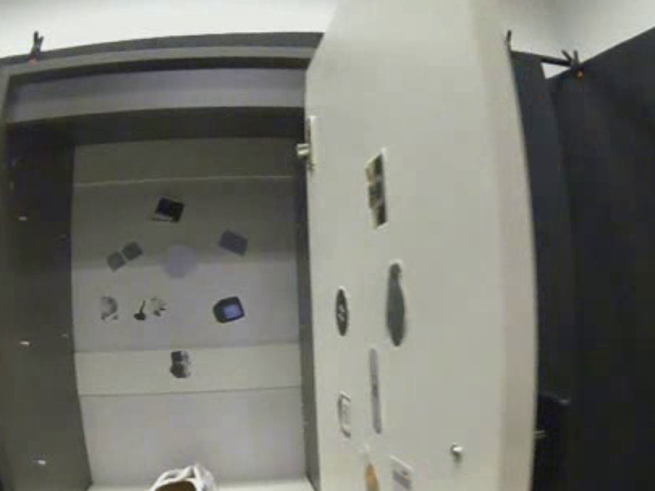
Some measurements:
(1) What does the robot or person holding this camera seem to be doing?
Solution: It seems to be opening or closing a cabinet door, or working with the open cabinet.
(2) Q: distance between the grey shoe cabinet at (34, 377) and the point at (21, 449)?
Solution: 109 mm
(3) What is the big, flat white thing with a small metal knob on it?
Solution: It is a cabinet door, standing open.
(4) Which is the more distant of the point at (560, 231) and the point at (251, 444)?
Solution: The point at (560, 231)
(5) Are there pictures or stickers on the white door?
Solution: Yes, there are several.
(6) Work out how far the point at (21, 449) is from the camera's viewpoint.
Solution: 458 mm
